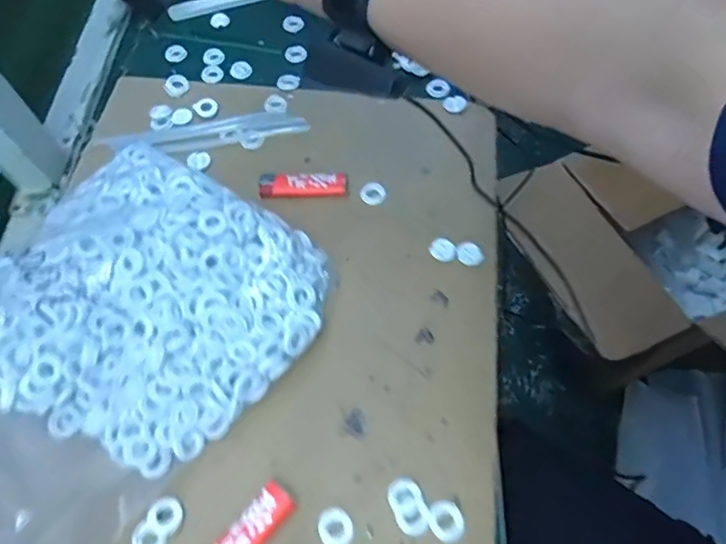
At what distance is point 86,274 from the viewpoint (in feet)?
1.392

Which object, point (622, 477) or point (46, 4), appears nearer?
point (46, 4)

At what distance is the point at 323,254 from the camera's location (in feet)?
1.494

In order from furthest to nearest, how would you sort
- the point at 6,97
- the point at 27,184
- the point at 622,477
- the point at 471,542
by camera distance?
the point at 622,477 → the point at 27,184 → the point at 6,97 → the point at 471,542

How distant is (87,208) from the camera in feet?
1.447

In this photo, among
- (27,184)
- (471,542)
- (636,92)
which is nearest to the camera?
(636,92)

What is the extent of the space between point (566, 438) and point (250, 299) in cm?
92.5

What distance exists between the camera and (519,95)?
320mm

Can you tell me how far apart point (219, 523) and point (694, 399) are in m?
1.043

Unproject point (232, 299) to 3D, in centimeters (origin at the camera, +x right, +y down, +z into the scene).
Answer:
(-10.0, 2.1, 40.9)

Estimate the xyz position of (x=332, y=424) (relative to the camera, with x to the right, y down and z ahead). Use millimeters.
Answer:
(-23, 116, 408)

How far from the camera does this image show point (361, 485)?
385 mm

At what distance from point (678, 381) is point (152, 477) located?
1071 mm

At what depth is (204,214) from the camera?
17.35 inches

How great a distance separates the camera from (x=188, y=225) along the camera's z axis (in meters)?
0.435

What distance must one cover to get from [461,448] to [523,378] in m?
0.806

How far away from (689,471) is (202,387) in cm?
102.6

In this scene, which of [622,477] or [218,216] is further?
[622,477]

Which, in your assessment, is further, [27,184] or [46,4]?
[46,4]

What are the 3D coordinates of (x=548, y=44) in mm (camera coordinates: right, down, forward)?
(101, -125, 287)

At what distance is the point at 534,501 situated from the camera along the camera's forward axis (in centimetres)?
55.7

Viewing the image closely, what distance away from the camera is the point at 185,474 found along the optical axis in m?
0.391

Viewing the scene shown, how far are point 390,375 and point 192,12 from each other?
19.59 inches
